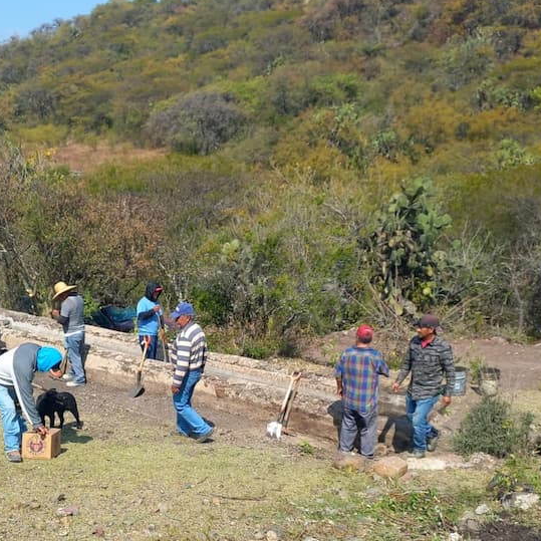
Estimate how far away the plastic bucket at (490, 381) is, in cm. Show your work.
Edge pixels: (488, 366), (488, 396)
Physical size ~ 38.1 cm
Size in the image = 396 - 366 = 30 px
Focal length ~ 740 px
Distance = focal length * physical size / size in the image = 740 * 38.1 / 30 = 939.8 cm
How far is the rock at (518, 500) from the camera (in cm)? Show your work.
Edge pixels: (501, 499), (539, 502)
Physical size ~ 29.2 cm
Size in the image = sqrt((539 - 501)**2 + (502 - 499)**2) = 38 px
Distance = focal length * physical size / size in the image = 740 * 29.2 / 38 = 568.6 cm
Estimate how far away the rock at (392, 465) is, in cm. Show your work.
Edge pixels: (372, 468), (407, 466)
Physical size ~ 30.1 cm
Size in the image = sqrt((407 - 372)**2 + (468 - 466)**2) = 35 px
Distance = focal length * physical size / size in the image = 740 * 30.1 / 35 = 636.4 cm
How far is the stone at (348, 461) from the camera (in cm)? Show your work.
Edge pixels: (335, 460), (366, 462)
Physical size ~ 27.6 cm
Size in the image = sqrt((366 - 335)**2 + (462 - 460)**2) = 31 px
Distance = focal length * physical size / size in the image = 740 * 27.6 / 31 = 658.8 cm
